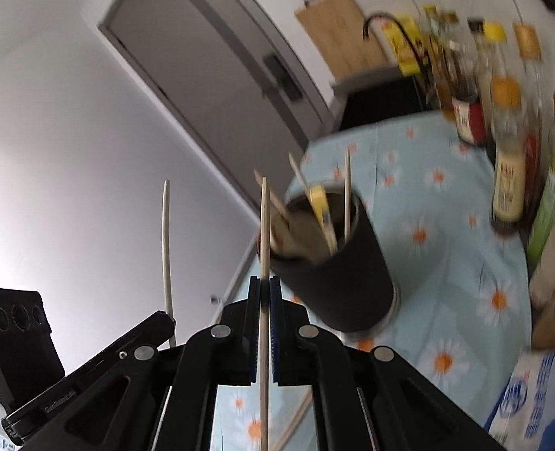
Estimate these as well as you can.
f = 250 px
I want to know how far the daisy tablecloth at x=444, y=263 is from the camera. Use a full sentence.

Relative to the camera, the daisy tablecloth at x=444, y=263 sits at a depth of 10.5 in.

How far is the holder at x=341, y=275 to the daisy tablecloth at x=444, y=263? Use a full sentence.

The Euclidean distance from the holder at x=341, y=275 to the daisy tablecloth at x=444, y=263 measures 7.3 in.

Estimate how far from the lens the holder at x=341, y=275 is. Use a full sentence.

Relative to the camera, the holder at x=341, y=275 sits at a depth of 7.6 in.

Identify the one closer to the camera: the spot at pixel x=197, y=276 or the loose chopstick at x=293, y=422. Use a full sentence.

Of the spot at pixel x=197, y=276 and the loose chopstick at x=293, y=422, the lower depth value goes to the loose chopstick at x=293, y=422.

